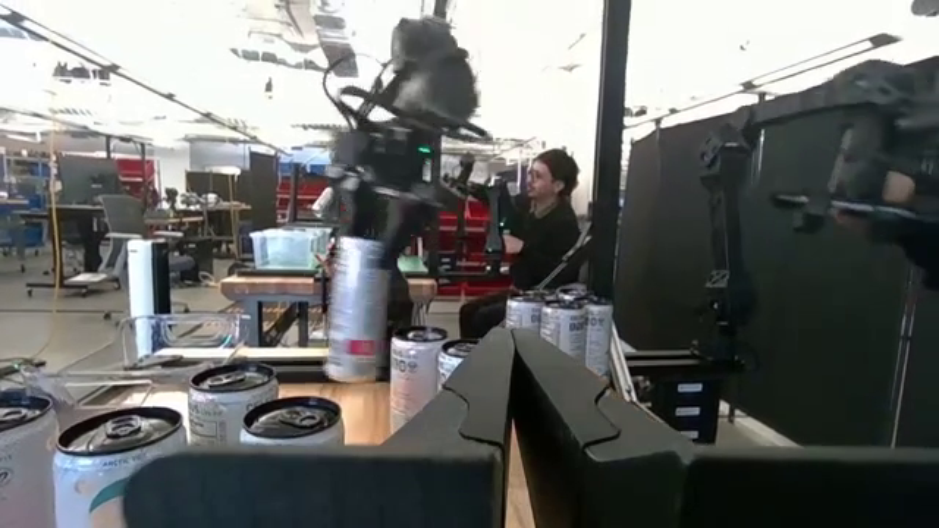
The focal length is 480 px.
Measured against the claw, the dark-topped can located at x=298, y=420 lies left.
Measured left/right from the fingertips, the soda can located at x=236, y=386 sits 17.2 cm left.
Along the tool axis, the soda can located at x=236, y=386 sits beyond the tool tip by 17.8 cm.
